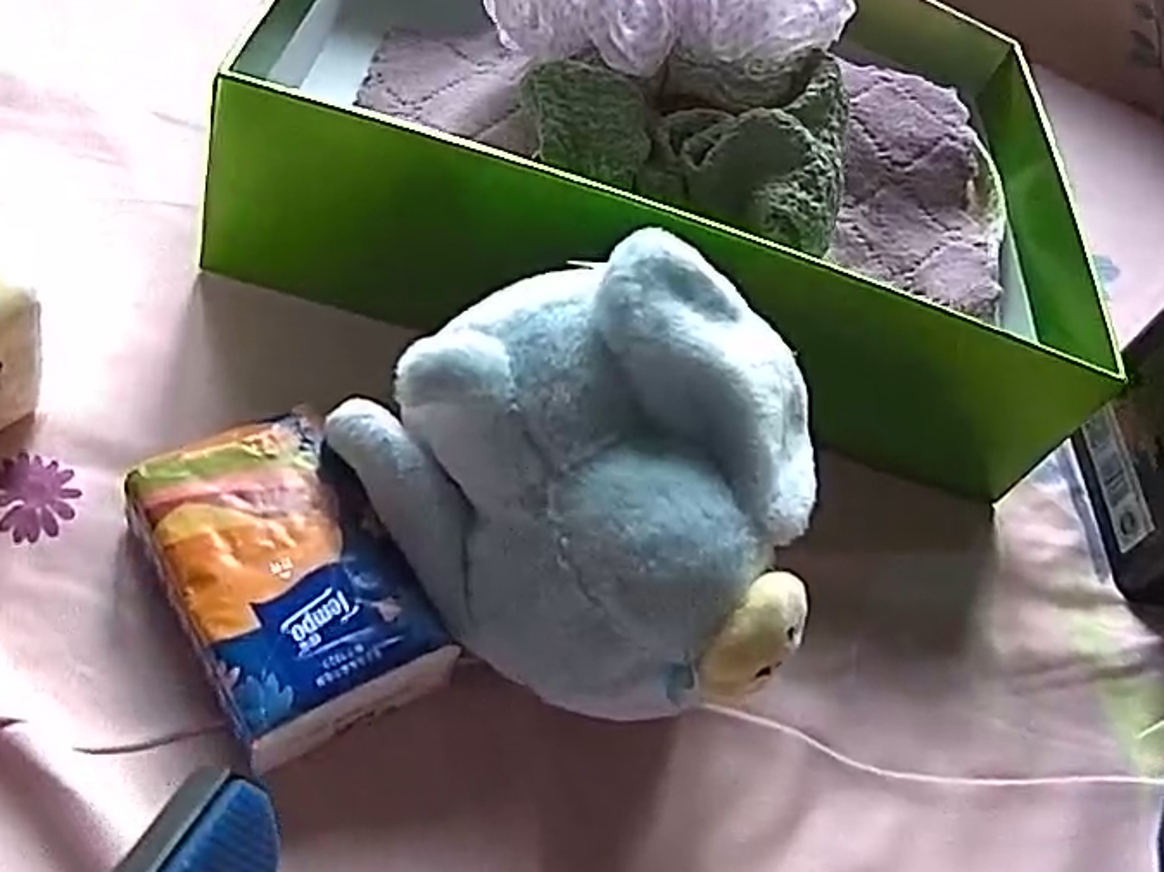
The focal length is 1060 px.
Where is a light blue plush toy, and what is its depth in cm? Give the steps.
Pixel: (615, 479)
Edge pixels: (489, 293), (750, 684)
Apparent size = √((750 − 489)² + (684 − 293)²) = 470 px
Physical size ≈ 9.9 cm
Distance from the camera = focal length × physical size ÷ apparent size = 1060 × 9.9 ÷ 470 = 22.3 cm
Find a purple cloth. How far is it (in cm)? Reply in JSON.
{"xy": [917, 176], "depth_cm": 38.6}
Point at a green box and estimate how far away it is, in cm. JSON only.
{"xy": [496, 204], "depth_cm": 25.8}
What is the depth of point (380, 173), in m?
0.249
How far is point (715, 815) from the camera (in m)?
0.251
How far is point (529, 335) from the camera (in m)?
0.213
